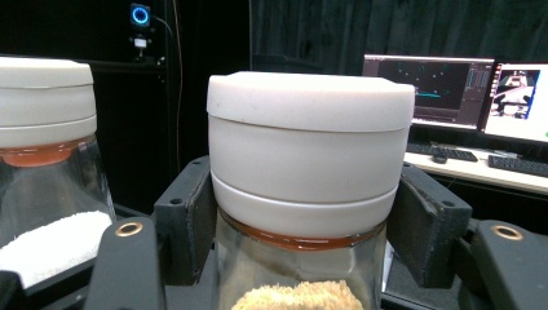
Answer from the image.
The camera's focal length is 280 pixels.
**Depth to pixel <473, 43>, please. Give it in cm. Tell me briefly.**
Around 163.6 cm.

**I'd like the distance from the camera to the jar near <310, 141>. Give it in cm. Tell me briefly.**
The camera is 6.0 cm from the jar near <310, 141>.

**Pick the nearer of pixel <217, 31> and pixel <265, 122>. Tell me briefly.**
Closer: pixel <265, 122>

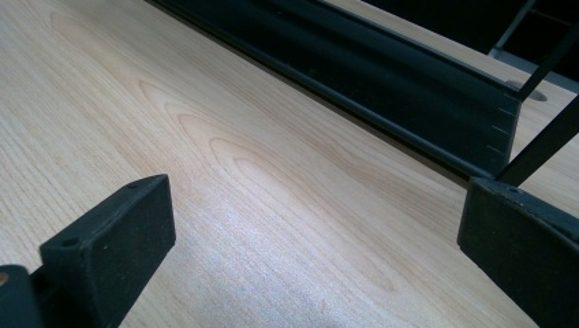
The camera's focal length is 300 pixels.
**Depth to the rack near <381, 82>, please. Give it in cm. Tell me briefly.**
Around 34.8 cm.

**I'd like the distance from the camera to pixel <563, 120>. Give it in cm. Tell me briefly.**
The camera is 19.8 cm from pixel <563, 120>.

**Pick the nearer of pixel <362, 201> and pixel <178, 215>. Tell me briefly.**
Closer: pixel <178, 215>

